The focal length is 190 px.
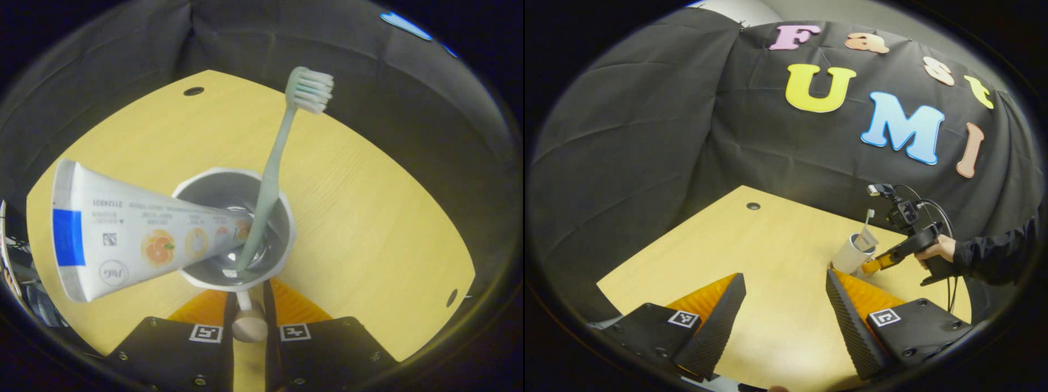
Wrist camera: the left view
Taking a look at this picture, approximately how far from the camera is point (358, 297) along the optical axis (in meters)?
0.19

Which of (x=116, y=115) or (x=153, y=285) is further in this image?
(x=116, y=115)

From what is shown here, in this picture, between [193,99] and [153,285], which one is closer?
[153,285]

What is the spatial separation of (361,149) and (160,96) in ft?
1.76

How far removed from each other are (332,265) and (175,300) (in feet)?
0.71

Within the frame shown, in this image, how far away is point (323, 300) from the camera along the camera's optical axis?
0.19 m

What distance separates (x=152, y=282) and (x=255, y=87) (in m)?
0.52

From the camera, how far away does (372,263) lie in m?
0.21

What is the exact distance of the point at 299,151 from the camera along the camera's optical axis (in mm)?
296

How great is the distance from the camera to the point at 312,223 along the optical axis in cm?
24.2

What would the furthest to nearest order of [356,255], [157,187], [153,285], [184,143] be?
1. [184,143]
2. [157,187]
3. [356,255]
4. [153,285]

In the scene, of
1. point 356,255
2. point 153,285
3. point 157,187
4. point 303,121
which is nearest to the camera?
point 153,285

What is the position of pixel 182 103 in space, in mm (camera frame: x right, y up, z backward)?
(-187, 258, -359)

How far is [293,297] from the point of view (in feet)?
0.35

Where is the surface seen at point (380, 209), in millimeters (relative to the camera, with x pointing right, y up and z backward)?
(199, -25, -256)

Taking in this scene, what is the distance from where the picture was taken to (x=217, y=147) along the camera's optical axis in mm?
292

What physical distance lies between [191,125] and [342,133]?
0.31 meters

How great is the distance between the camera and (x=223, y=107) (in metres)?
0.35

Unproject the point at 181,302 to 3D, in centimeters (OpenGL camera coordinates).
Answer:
(-10.2, -15.8, -18.3)

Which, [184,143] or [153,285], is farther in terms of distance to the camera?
[184,143]

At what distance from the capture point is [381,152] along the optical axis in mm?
317

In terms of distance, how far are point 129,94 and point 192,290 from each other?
0.79 meters

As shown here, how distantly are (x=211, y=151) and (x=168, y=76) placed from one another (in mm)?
678
